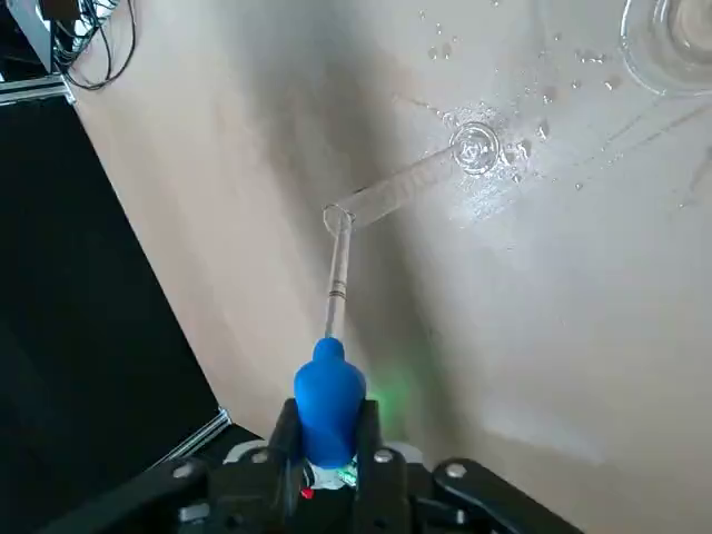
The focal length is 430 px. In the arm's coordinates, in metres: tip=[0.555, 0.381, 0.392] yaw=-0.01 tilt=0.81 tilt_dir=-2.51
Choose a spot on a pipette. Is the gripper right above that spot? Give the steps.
Pipette: at (330, 378)
Going straight down, the gripper lands at: (613, 155)
Gap right in the image ≈ 0.002 m
Gap up in the image ≈ 0.023 m, after correcting for the viewing angle (in raw pixels, the point is below the landing spot)
Image right, in the arm's axes = (cos(yaw), sin(yaw)) = (cos(-0.01), sin(-0.01)) = (1.000, -0.010)
Image up, in the arm's axes = (-sin(yaw), cos(yaw)) = (0.010, 1.000)
Move = gap right × image right + gap up × image up = 0.002 × (1.000, -0.010) + 0.023 × (0.010, 1.000) = (0.002, 0.023) m
New position = tip + move = (0.555, 0.381) + (0.002, 0.023) = (0.557, 0.404) m
Distance to move = √(0.002² + 0.023²) = 0.023 m
Lined up (within 0.02 m)? 0.023 ≥ 0.02, so no
